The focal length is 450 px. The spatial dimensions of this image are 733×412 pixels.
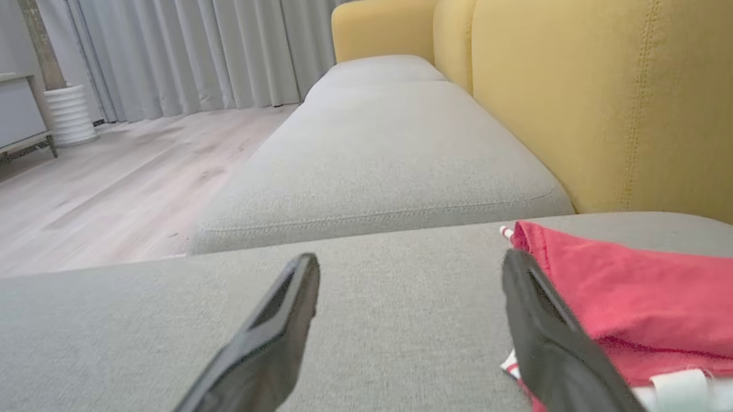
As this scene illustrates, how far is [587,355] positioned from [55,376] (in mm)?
333

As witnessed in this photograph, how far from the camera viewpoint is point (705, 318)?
221 mm

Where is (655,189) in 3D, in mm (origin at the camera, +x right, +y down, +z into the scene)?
(358, -21, 534)

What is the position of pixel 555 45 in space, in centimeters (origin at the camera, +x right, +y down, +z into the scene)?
(30.0, -25.6, 71.0)

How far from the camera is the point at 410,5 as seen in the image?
2.60 metres

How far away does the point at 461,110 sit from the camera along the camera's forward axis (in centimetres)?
100.7

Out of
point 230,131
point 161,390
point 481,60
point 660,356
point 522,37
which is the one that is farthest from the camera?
point 230,131

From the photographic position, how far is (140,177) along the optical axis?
2191 millimetres

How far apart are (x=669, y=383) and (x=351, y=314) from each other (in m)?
0.19

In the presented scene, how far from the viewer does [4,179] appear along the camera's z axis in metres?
2.48

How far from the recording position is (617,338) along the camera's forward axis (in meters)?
0.23

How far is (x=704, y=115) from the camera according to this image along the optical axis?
491mm

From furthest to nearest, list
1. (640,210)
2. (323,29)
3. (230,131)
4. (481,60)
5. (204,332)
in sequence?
(323,29), (230,131), (481,60), (640,210), (204,332)

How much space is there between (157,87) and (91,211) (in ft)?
7.12

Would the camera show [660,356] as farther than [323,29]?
No

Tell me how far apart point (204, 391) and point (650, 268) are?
0.28 m

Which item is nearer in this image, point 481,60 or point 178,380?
point 178,380

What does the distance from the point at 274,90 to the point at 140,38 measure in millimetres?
1050

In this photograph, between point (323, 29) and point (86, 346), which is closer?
point (86, 346)

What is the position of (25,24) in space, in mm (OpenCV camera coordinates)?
(-2186, -1165, 3080)

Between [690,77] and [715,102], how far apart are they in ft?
0.14

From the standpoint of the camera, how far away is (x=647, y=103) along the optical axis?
505 millimetres

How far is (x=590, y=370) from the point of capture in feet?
0.23
